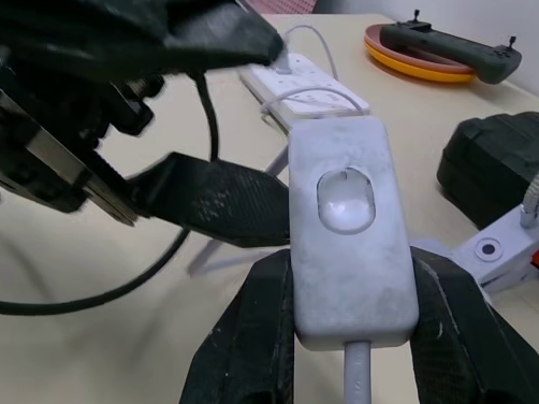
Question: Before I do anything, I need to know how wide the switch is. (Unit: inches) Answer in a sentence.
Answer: It's about 0.9 inches across.

